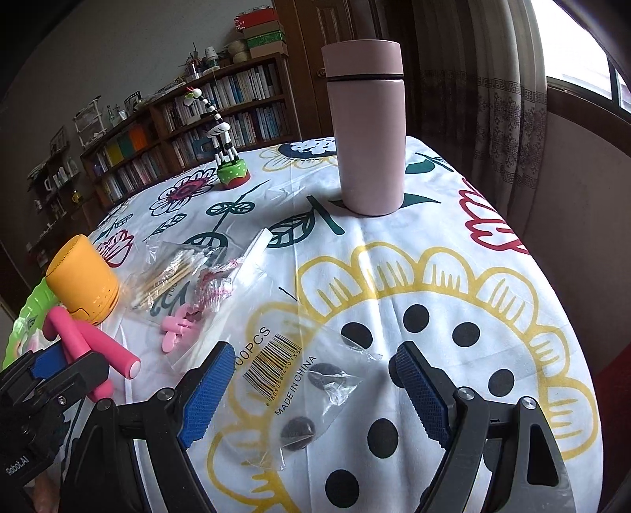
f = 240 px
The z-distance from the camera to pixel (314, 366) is 5.1 inches.
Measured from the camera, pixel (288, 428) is 4.2 inches away.
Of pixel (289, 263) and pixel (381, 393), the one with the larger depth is pixel (289, 263).
